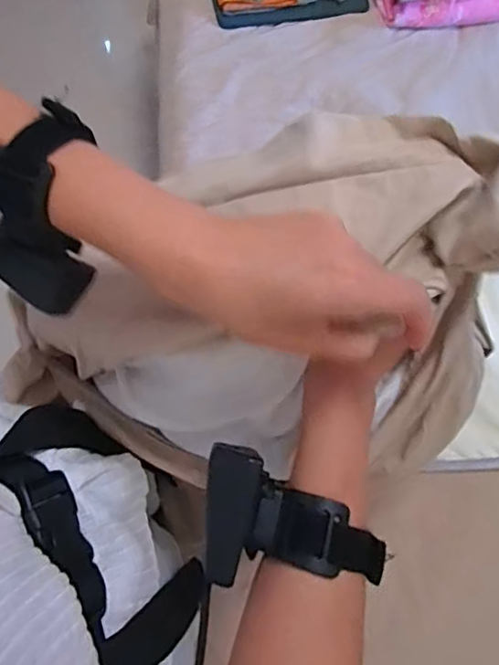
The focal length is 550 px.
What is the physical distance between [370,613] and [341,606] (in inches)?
19.57

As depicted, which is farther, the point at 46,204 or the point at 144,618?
the point at 144,618

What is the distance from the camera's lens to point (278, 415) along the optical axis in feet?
1.18

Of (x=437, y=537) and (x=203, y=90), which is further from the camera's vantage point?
(x=203, y=90)

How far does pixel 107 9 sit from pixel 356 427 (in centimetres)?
203.5

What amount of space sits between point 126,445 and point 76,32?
186.2cm

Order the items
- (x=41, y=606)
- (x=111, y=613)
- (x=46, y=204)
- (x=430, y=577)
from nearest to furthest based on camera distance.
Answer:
(x=46, y=204)
(x=41, y=606)
(x=111, y=613)
(x=430, y=577)

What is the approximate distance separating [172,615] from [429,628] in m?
0.50

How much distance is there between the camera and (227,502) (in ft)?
1.13

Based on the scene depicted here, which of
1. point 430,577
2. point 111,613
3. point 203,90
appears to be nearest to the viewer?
point 111,613

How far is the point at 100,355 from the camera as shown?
362 mm

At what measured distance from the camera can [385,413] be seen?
0.40 m

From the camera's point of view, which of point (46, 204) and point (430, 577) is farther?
point (430, 577)

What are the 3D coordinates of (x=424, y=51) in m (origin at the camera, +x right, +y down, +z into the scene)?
(0.355, -0.572, 1.030)

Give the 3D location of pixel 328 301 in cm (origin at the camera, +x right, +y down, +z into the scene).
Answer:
(3.4, -1.5, 24.1)

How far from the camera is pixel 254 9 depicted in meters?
1.05

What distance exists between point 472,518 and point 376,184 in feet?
2.11

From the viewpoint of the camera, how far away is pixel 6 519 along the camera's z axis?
32.9cm

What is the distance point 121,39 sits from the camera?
5.963 ft

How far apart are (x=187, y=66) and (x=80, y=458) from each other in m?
0.88

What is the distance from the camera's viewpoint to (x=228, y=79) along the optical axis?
1002mm

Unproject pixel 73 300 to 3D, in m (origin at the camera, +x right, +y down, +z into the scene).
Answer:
(-0.097, -0.020, 0.301)

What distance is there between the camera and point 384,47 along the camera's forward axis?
1.04m
